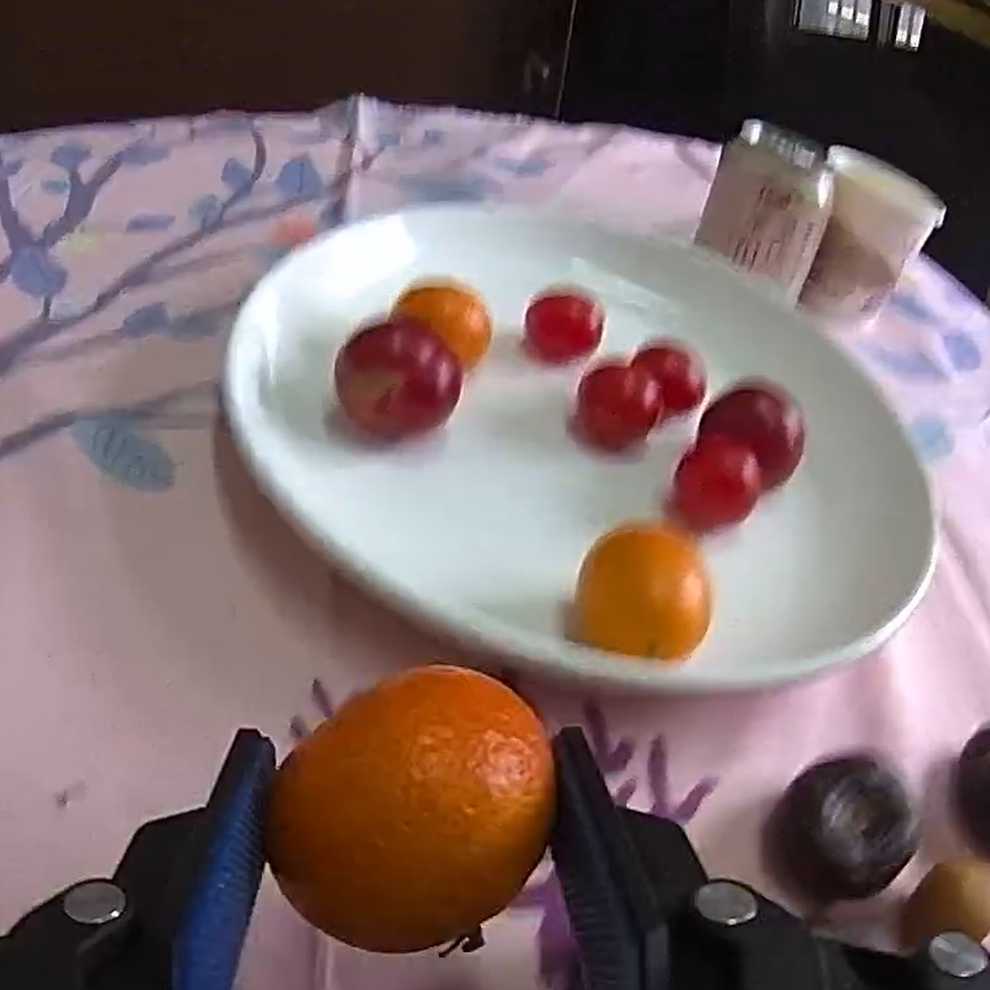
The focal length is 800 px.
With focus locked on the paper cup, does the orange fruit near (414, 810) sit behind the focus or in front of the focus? in front of the focus
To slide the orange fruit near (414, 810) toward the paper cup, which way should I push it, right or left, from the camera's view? right
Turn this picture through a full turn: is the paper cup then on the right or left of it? right
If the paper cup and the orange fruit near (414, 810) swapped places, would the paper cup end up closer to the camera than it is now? yes
